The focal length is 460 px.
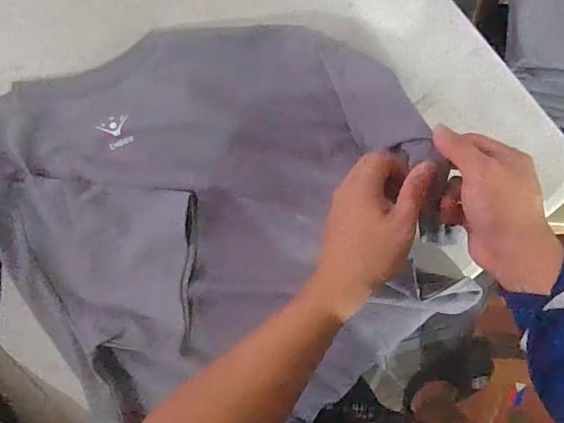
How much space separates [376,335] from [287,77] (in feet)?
0.93

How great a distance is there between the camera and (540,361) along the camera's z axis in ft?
0.99

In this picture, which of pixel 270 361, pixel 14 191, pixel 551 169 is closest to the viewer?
pixel 270 361

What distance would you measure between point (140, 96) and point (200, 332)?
0.25m

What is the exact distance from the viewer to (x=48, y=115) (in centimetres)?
50.4

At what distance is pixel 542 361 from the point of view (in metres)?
0.30

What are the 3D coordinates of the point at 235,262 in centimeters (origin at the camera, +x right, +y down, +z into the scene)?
(-4.9, 5.6, 49.3)

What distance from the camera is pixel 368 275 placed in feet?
1.17

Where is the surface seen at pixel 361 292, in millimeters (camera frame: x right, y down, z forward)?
(64, 65, 356)

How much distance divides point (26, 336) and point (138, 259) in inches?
7.13

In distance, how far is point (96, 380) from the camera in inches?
18.90

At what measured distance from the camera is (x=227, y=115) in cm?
48.7

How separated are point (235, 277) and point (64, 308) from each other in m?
0.18

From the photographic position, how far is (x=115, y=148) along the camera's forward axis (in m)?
0.50

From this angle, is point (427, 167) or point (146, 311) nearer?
point (427, 167)

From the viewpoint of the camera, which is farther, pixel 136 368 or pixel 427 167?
pixel 136 368

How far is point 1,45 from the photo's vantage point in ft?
1.69

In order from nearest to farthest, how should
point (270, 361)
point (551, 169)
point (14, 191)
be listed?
point (270, 361), point (551, 169), point (14, 191)

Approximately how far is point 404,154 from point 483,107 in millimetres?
135

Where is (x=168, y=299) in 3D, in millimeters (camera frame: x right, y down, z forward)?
(-120, 95, 493)

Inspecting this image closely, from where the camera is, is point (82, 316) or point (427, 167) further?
point (82, 316)

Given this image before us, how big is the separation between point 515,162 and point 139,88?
367 mm

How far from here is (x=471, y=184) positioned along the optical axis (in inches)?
13.06
